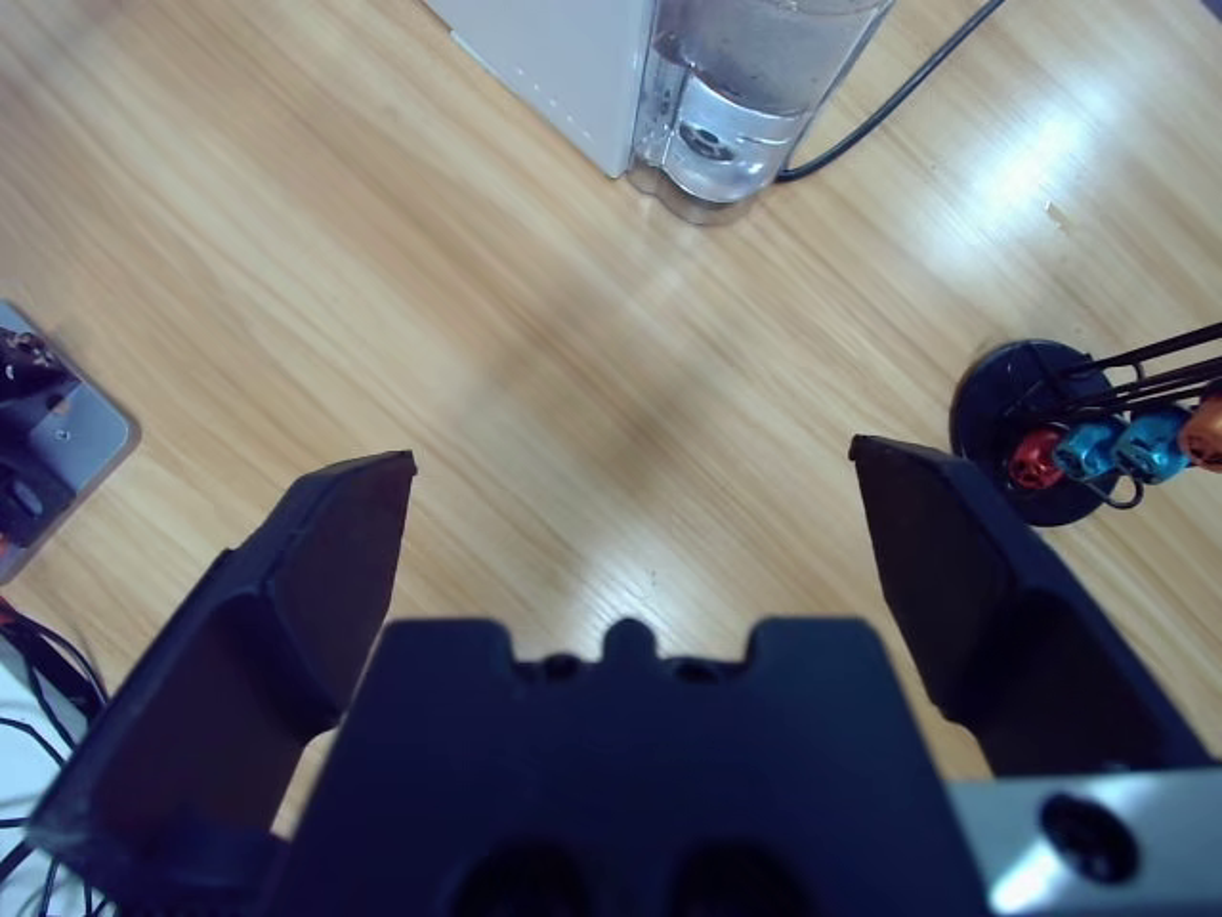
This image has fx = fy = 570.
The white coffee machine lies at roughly 0.242 m from the camera.
